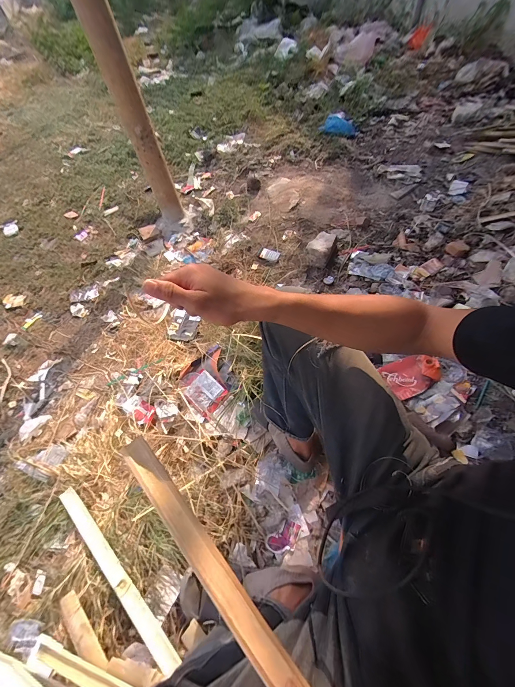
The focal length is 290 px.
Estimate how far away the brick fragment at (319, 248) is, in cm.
125.5
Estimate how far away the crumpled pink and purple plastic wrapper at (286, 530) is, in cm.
74.2
